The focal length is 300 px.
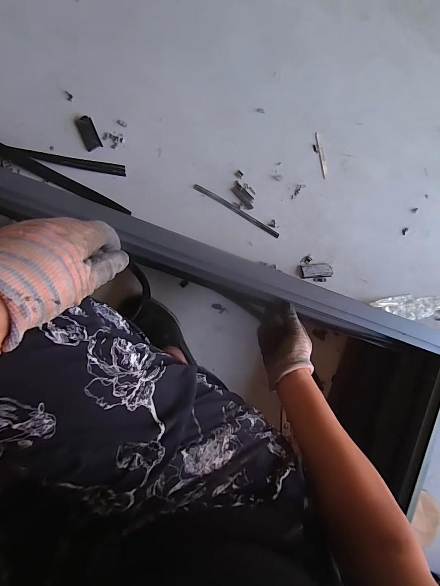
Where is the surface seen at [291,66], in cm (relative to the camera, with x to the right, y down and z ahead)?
(17.0, -53.5, 67.1)

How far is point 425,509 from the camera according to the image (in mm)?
759

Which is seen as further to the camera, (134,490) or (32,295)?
(134,490)

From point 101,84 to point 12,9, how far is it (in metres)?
0.218

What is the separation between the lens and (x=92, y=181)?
0.637m

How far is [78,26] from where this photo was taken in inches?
24.35

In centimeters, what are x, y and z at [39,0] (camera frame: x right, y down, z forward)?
(-36.8, -60.0, 60.4)

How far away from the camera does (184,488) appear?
12.22 inches

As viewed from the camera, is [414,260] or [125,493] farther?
[414,260]

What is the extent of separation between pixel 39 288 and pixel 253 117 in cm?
64.0

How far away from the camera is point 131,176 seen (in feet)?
2.129

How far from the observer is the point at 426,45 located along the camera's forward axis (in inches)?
27.42

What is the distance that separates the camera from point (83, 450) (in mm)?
260

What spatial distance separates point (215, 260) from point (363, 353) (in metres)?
0.432

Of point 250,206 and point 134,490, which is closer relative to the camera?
point 134,490

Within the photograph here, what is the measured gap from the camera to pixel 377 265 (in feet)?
2.374

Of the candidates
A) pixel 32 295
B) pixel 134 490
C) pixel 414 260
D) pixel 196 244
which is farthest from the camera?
pixel 414 260

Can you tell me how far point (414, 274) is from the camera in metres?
0.744

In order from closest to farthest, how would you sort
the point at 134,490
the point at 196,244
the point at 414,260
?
the point at 134,490 < the point at 196,244 < the point at 414,260

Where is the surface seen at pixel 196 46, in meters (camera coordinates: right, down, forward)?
(-0.053, -0.553, 0.647)

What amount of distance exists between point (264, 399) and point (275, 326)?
8.55 inches

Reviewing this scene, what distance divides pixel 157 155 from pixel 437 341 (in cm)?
65.5

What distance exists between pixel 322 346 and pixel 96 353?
563mm
